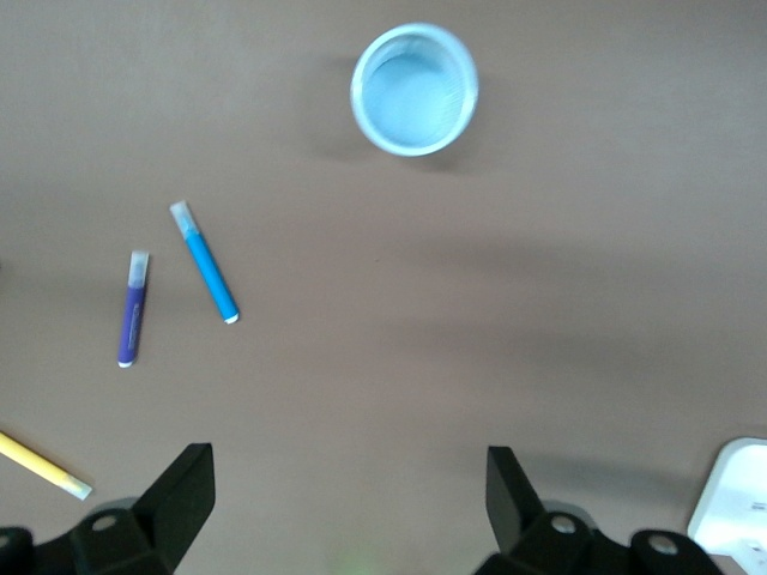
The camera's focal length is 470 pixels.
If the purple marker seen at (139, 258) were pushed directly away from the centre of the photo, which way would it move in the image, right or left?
left
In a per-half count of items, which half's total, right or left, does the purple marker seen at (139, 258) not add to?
right
